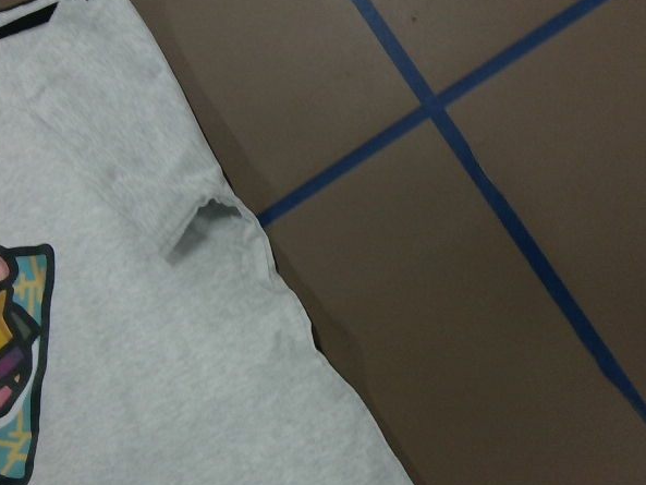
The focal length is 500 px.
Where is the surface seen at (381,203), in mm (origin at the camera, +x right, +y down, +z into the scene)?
(38, -25, 326)

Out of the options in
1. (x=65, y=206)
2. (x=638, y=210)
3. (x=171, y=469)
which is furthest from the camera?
(x=65, y=206)

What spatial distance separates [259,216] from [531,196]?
17.6 cm

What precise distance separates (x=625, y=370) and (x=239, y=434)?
242 mm

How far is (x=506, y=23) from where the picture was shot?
0.311 metres

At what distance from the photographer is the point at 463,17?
318mm

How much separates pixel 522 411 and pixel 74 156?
36.1cm

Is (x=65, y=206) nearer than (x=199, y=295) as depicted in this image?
No

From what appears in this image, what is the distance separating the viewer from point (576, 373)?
290mm

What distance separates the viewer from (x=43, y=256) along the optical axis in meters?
0.393

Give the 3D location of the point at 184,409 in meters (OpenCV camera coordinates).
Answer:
(-0.096, 0.116, 0.353)

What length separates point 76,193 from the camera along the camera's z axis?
0.389 m

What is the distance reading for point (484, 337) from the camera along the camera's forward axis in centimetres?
30.4

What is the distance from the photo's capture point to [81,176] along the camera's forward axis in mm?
387

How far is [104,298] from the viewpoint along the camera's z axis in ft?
1.236

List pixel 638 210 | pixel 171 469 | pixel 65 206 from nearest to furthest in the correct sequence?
1. pixel 638 210
2. pixel 171 469
3. pixel 65 206

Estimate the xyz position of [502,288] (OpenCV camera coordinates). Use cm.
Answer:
(10.9, 2.8, 30.3)

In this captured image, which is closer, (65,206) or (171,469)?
(171,469)

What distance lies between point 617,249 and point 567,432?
110 millimetres

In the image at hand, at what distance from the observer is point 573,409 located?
28.9 cm

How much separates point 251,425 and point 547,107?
27.8 cm

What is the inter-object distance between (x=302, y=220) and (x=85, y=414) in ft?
0.710

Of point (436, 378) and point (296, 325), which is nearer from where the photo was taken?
point (436, 378)
